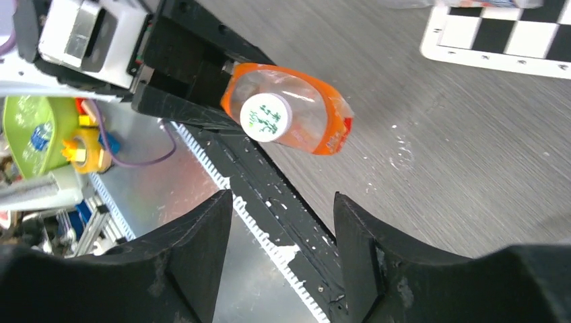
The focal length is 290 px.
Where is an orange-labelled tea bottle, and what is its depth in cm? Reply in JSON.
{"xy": [278, 114], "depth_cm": 17.6}
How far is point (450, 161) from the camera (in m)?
0.387
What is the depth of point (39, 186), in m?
0.800
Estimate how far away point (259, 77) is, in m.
0.222
